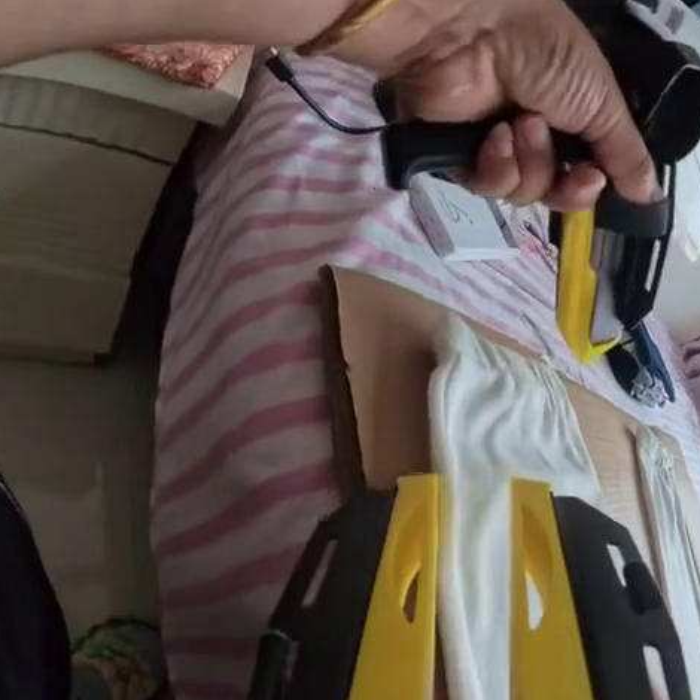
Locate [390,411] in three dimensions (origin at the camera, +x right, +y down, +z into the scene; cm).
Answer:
(2.8, 4.1, 28.5)

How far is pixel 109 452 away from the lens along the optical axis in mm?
934

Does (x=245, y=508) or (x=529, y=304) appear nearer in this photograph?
(x=245, y=508)

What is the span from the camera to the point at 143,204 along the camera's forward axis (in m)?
0.672

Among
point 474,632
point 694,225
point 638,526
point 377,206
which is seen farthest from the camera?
point 694,225

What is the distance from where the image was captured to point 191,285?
20.03 inches

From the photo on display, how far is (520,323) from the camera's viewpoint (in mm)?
597

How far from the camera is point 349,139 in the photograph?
0.503 metres

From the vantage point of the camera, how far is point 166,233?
1.092m

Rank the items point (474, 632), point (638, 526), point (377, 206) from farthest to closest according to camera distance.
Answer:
point (638, 526)
point (377, 206)
point (474, 632)

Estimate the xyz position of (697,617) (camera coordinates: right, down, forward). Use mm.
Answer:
(731, 533, 548)

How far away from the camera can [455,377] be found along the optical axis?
299 millimetres

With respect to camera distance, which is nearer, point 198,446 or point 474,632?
point 474,632

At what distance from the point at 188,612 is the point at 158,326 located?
3.172 ft

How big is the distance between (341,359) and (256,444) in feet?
0.285

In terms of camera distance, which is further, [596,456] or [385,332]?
[596,456]

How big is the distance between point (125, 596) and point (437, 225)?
36.35 inches

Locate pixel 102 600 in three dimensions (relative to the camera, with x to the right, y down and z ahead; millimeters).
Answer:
(-572, 466, 736)

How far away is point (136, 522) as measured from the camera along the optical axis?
87.8cm

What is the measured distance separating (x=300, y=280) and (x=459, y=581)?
264 mm

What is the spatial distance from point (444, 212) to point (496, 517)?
388mm

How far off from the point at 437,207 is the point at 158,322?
93.2cm

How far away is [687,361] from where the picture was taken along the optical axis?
2.186m
